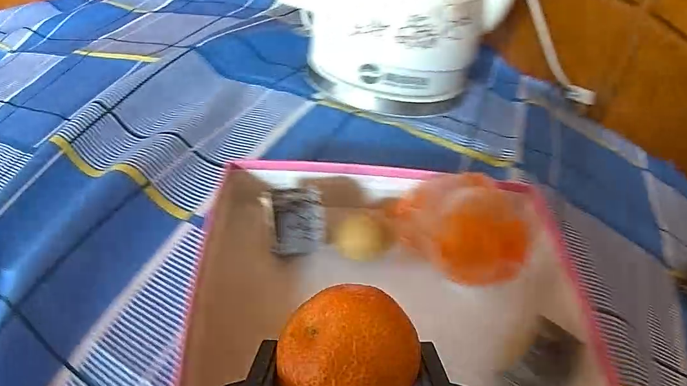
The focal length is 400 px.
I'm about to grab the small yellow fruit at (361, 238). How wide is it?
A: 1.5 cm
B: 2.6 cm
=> B: 2.6 cm
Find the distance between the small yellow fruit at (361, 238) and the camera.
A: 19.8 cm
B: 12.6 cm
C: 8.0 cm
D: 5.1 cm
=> A: 19.8 cm
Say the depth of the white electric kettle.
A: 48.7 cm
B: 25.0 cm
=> B: 25.0 cm
